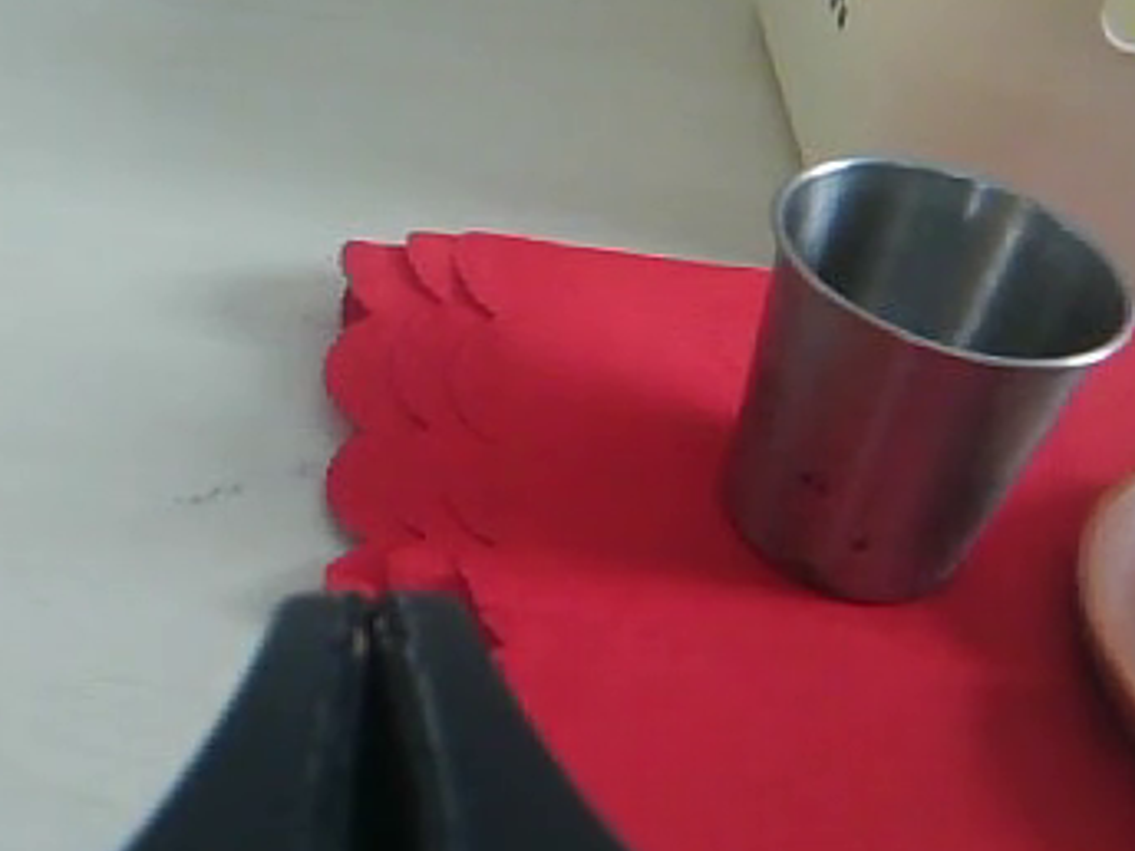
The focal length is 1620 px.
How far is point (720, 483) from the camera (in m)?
0.38
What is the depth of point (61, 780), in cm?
30.0
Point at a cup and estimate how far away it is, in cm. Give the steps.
Position in the image: (941, 311)
Endpoints: (750, 539), (1008, 192)
Size in the image = sqrt((1008 - 750)^2 + (539 - 192)^2) = 432 px
Actual size ≈ 9.4 cm
Depth = focal length * actual size / size in the image = 1620 * 9.4 / 432 = 35.2 cm
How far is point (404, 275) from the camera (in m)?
0.44
